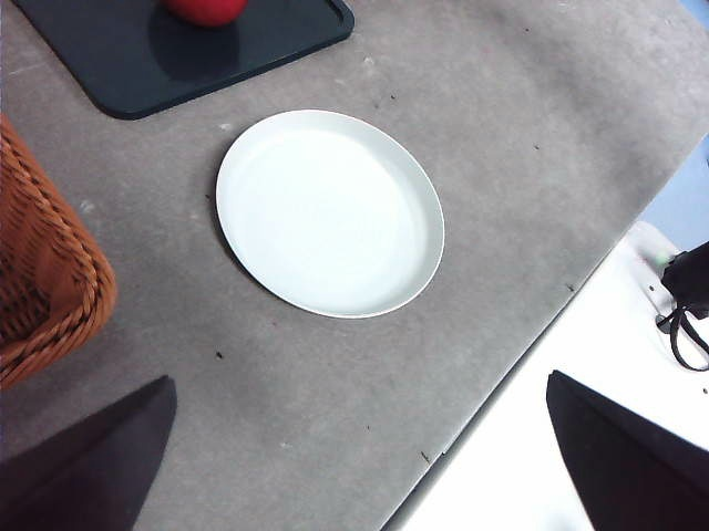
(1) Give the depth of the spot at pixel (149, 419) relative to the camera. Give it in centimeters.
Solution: 10.8 centimeters
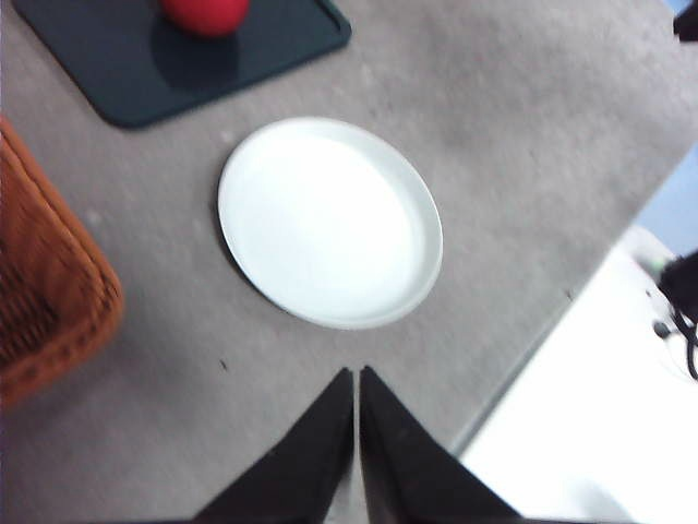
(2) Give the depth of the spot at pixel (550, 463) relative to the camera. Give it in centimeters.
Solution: 39.0 centimeters
